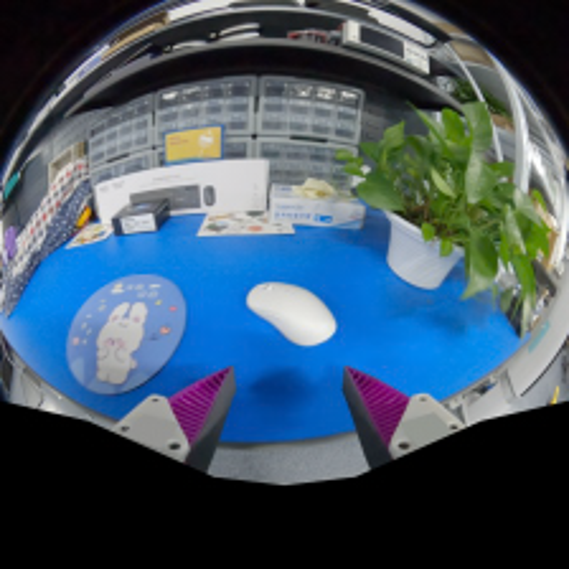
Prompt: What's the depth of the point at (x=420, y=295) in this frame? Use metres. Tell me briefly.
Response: The point at (x=420, y=295) has a depth from the camera of 0.334 metres.

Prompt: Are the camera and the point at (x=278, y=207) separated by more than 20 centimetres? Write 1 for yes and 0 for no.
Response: 1

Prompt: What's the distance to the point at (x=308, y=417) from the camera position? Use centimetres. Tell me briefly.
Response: The z-distance from the camera to the point at (x=308, y=417) is 18.2 centimetres.

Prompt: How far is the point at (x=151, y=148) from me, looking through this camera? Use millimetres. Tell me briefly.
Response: The camera sees the point at (x=151, y=148) at a depth of 444 millimetres.

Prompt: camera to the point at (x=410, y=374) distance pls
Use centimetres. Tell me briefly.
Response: In camera coordinates, the point at (x=410, y=374) has a depth of 21.8 centimetres.

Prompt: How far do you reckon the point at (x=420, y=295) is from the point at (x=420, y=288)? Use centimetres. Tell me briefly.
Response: The 3D distance between the point at (x=420, y=295) and the point at (x=420, y=288) comes to 2.3 centimetres.

